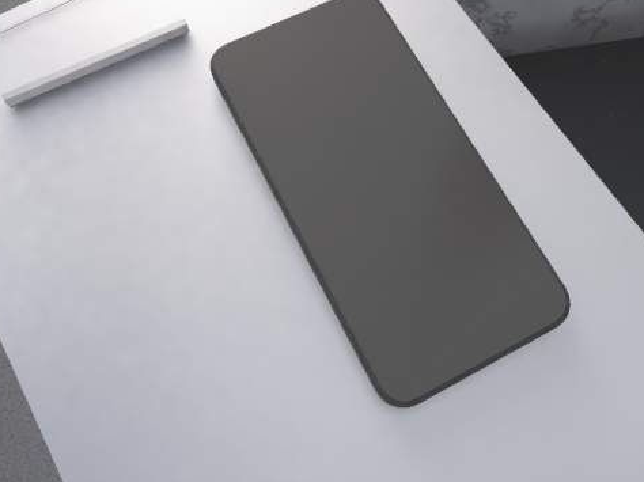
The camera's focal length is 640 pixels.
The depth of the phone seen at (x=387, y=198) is 24cm.
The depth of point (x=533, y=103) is 26cm.
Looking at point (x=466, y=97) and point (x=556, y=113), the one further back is point (x=556, y=113).
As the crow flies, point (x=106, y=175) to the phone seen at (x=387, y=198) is 11cm.
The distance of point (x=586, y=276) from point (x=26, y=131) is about 23cm.
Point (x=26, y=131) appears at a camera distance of 26cm.
